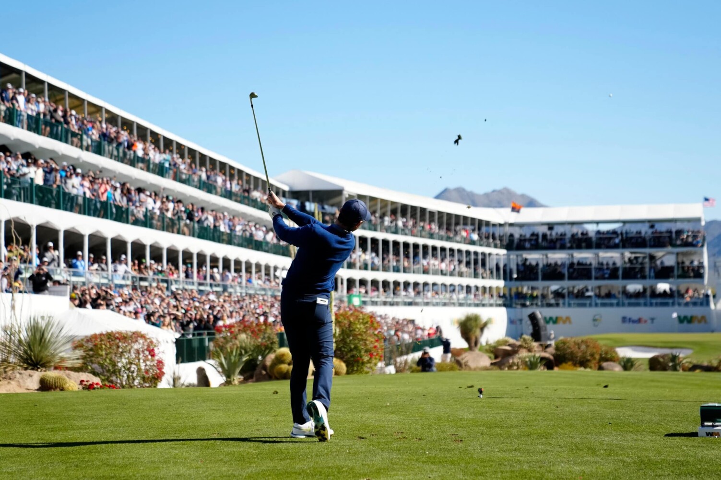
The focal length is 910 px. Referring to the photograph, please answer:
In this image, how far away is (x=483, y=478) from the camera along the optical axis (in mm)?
5699

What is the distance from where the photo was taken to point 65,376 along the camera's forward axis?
1756 centimetres

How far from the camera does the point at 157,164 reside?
141 feet

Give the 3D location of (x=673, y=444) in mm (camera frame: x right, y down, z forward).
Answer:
(2464, 1609, 7125)

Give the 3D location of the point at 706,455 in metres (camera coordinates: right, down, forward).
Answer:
(2.49, 1.55, 6.51)

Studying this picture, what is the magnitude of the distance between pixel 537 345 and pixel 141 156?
801 inches

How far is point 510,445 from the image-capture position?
23.4 feet

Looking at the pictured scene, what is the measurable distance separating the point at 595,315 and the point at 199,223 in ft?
144

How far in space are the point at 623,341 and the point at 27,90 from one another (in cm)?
4142

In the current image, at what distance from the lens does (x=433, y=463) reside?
20.5 ft

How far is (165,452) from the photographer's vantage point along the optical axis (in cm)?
685

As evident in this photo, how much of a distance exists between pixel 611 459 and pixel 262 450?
2.58 m

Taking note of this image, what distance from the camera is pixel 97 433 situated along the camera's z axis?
816 centimetres

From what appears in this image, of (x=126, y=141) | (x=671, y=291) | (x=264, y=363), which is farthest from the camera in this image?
(x=671, y=291)

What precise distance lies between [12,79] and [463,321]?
115 ft

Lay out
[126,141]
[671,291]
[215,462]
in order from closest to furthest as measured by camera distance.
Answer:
[215,462] < [126,141] < [671,291]

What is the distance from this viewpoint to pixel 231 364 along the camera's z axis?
23.3m

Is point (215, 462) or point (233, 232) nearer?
point (215, 462)

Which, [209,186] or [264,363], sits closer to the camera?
[264,363]

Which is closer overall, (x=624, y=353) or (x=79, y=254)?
(x=79, y=254)

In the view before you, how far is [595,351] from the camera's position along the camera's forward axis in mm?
36625

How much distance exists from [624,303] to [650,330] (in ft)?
10.2

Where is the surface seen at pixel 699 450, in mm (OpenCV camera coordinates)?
(2533, 1571, 6766)
